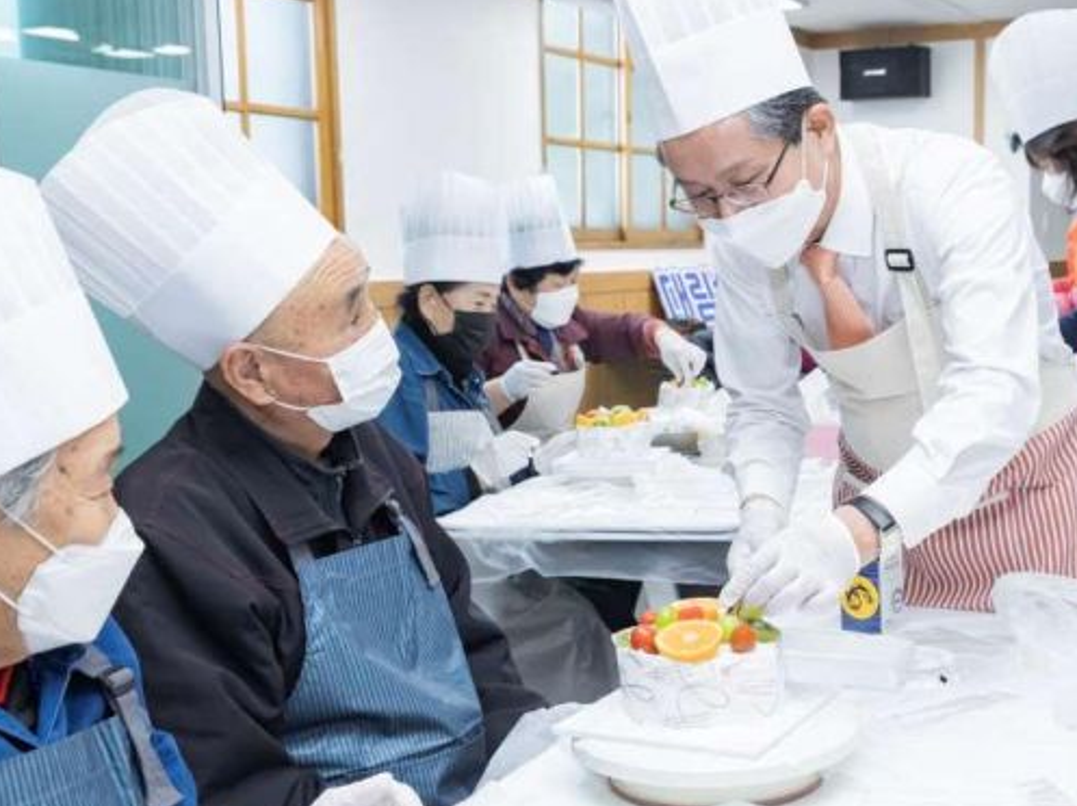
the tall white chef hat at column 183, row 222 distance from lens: 6.7 feet
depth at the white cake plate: 5.4 feet
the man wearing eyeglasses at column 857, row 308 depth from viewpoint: 7.6 feet
